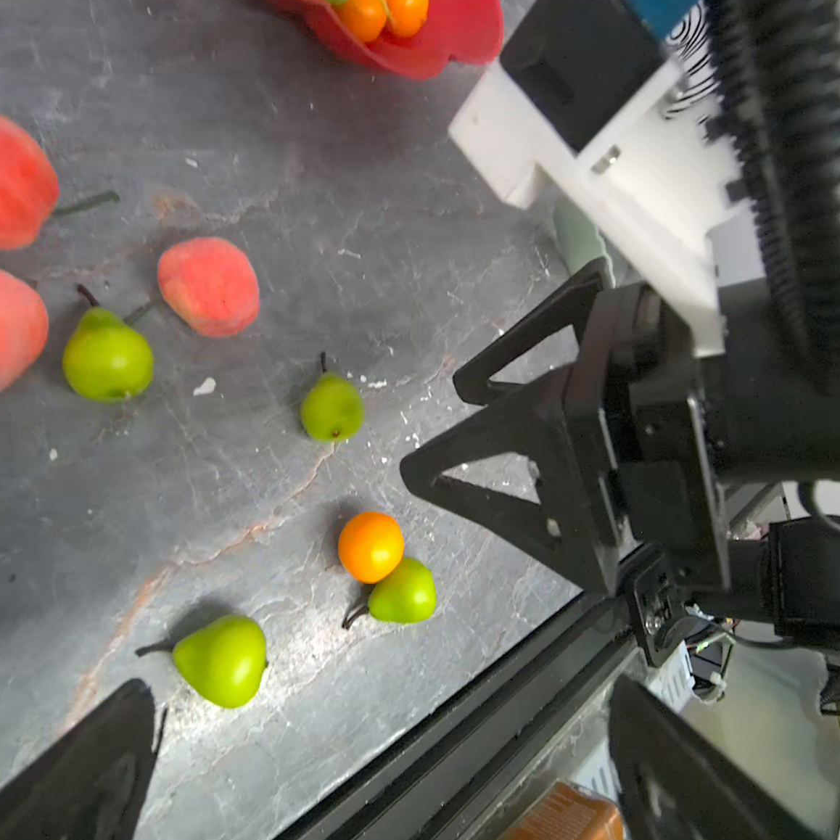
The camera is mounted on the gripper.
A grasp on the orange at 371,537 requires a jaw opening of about 3.2 centimeters.
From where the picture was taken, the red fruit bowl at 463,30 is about 32.2 centimeters away.
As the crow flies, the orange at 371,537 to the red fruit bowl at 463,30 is 31.2 centimeters.
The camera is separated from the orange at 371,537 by 23.5 centimeters.
